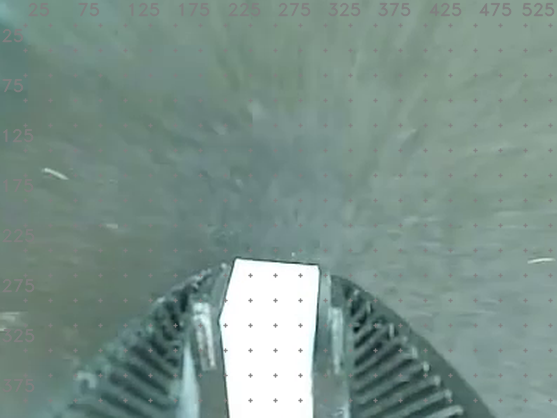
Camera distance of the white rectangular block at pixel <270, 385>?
12.5 centimetres
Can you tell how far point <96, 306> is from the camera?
16.9 centimetres
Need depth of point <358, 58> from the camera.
13.3 centimetres
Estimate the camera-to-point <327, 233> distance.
15.3 centimetres
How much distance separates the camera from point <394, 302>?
16.0 centimetres
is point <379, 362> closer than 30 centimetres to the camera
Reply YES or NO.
YES
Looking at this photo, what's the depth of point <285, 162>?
14.6 centimetres
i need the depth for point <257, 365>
12.1 centimetres
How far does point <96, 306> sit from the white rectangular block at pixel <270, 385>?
6.4 centimetres
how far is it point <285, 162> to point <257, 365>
4.8 centimetres
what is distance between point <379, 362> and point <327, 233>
5.3 centimetres
